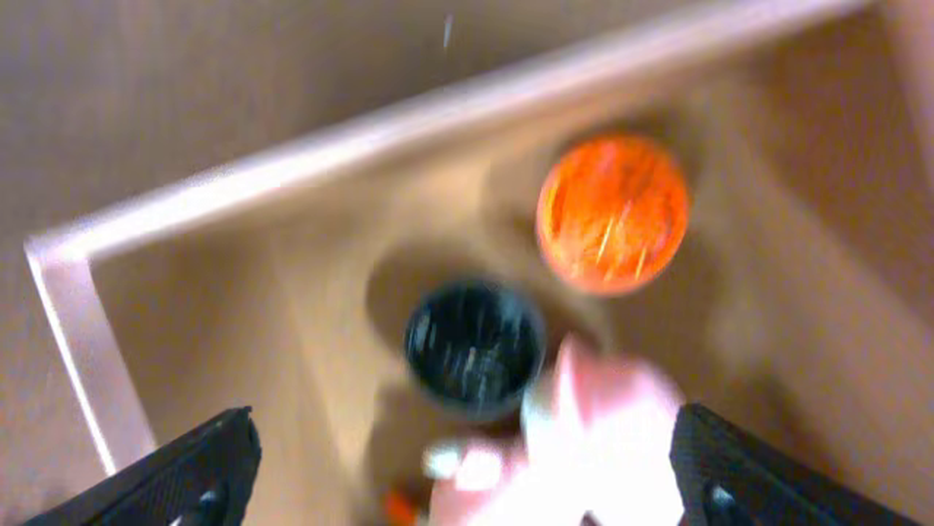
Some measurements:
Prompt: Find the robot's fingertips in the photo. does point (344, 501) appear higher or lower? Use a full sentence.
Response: In the photo, point (344, 501) appears lower than the robot's fingertips.

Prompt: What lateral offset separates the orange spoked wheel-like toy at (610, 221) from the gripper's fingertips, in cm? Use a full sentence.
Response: Taken left-right from the claw, the orange spoked wheel-like toy at (610, 221) is located 5.0 cm right.

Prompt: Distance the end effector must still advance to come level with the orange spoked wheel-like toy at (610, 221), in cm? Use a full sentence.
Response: Measured along the approach axis, the fingertips are short of the orange spoked wheel-like toy at (610, 221) by 8.4 cm.

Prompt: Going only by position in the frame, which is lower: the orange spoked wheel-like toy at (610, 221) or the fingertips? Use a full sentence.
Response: In the frame, the fingertips appear lower than the orange spoked wheel-like toy at (610, 221).

